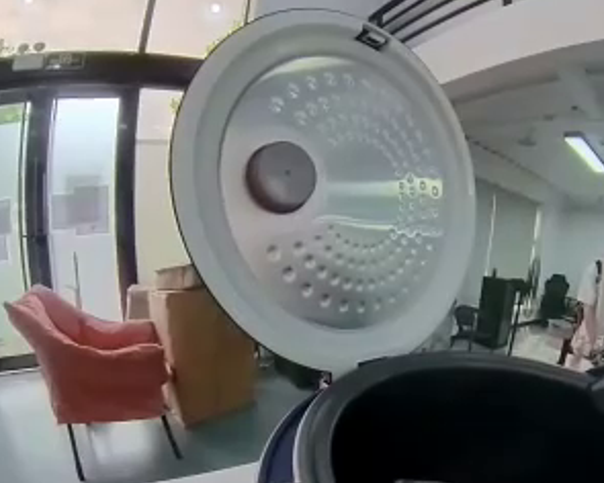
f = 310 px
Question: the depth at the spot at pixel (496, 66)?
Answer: Roughly 1834 mm.

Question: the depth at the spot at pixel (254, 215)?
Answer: Roughly 189 mm.

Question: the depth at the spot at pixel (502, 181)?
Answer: Roughly 4250 mm.

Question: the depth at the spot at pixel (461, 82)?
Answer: Roughly 2173 mm.

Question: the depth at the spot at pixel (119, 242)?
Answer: Roughly 2628 mm.

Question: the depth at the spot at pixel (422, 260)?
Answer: Roughly 265 mm.

